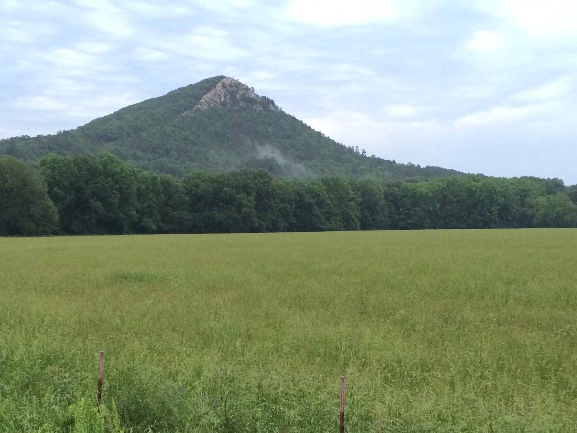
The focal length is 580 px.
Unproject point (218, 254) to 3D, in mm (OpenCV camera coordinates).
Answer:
(-3722, 2059, 30254)

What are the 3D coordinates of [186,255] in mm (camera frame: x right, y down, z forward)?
(-5318, 2055, 29516)

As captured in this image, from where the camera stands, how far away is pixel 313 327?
10.1 metres

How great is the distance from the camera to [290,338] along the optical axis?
9.00 m

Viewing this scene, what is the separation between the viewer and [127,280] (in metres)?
17.7

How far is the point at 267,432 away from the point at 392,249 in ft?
102

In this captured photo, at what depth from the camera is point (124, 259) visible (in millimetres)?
26394

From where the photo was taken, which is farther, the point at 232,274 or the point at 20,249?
the point at 20,249

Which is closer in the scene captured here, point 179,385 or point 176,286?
point 179,385

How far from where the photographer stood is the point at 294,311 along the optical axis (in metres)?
12.0

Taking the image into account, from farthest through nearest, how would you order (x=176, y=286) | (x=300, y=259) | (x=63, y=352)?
(x=300, y=259), (x=176, y=286), (x=63, y=352)

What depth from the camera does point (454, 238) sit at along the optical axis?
188 feet

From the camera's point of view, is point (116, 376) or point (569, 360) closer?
point (116, 376)

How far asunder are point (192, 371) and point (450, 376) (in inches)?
124

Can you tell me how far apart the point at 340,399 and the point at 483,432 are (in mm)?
1267

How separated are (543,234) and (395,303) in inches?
2322

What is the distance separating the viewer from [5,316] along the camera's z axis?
10.6m

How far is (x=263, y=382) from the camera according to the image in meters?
6.35

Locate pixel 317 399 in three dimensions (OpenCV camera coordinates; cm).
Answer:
(28, 186, 579)

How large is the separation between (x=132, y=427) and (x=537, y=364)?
540 cm

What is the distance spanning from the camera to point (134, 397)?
18.8 feet

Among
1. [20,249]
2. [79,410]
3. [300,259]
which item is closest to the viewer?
[79,410]

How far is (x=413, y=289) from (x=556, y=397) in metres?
9.08
